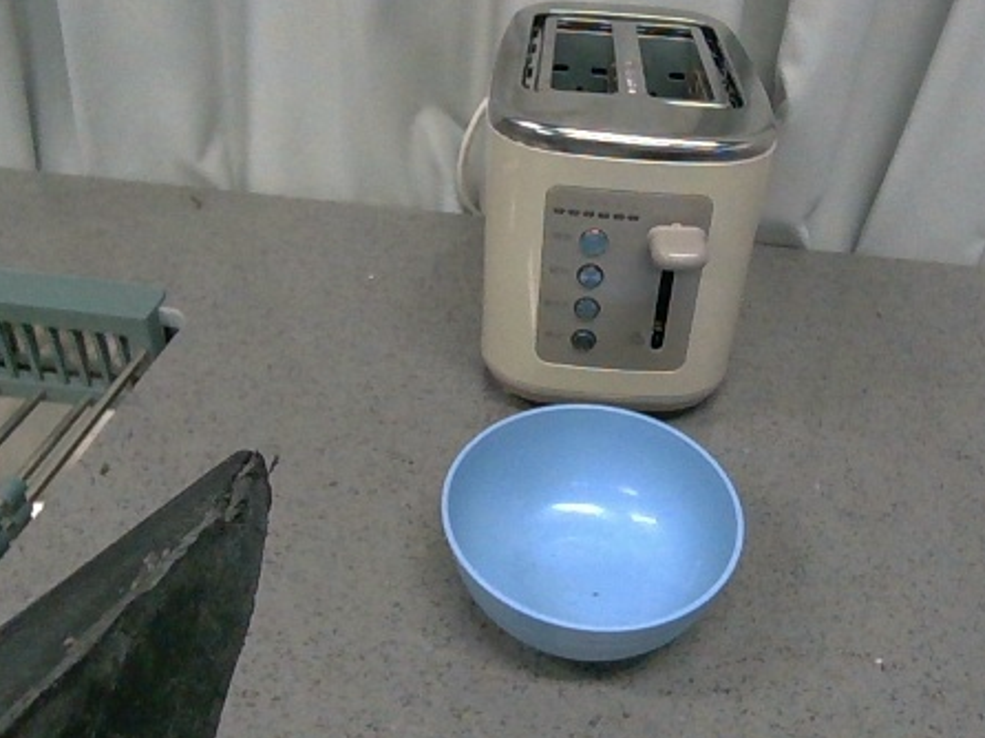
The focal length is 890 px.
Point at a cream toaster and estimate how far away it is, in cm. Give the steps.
Position in the image: (632, 127)
Endpoints: (483, 195), (759, 217)
Apparent size = √((759 - 483)² + (217 - 195)²) = 277 px
Real size ≈ 14.4 cm
Distance = focal length · real size / apparent size = 890 · 14.4 / 277 = 46.3 cm
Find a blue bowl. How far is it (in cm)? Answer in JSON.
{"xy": [592, 520], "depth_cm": 45.2}
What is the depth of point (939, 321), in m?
0.65
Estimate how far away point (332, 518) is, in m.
0.45
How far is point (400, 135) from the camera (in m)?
0.72
